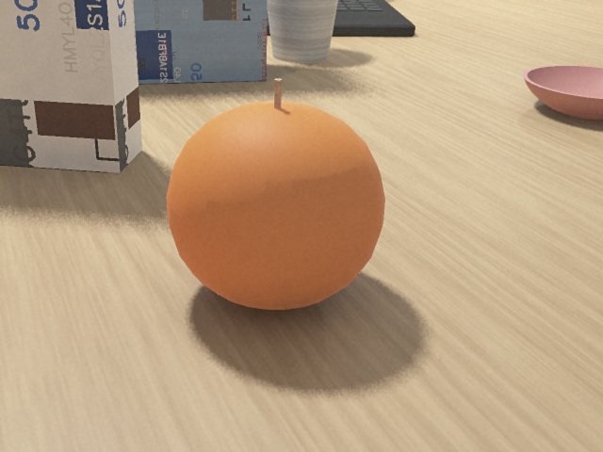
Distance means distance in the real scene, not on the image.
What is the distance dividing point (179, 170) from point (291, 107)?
1.78 inches

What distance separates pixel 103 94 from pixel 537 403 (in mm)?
262

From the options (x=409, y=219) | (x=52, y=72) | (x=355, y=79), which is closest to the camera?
(x=409, y=219)

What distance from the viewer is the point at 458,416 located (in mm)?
236

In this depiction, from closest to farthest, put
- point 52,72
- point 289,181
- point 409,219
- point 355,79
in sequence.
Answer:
1. point 289,181
2. point 409,219
3. point 52,72
4. point 355,79

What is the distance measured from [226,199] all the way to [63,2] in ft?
0.609

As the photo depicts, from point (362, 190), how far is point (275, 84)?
48 millimetres

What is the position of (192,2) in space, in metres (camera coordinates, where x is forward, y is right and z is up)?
(0.561, -0.079, 0.163)

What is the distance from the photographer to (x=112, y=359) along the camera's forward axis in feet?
0.847

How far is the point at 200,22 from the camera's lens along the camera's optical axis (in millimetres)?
568

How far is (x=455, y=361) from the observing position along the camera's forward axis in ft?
0.862

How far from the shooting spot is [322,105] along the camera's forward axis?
0.541m

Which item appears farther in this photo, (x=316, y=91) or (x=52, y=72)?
(x=316, y=91)

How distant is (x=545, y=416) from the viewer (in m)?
0.237

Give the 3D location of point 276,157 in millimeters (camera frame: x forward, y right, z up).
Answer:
(250, -8, 22)

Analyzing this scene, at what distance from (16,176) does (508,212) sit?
0.254m

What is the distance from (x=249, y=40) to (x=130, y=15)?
0.182 m

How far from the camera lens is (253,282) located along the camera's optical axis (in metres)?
0.258

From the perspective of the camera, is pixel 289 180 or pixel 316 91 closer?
pixel 289 180

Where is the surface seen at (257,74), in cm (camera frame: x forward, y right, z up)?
(59.4, -3.4, 11.7)

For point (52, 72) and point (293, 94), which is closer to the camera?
point (52, 72)

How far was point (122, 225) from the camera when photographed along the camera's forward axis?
1.160 ft

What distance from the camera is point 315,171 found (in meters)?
0.251
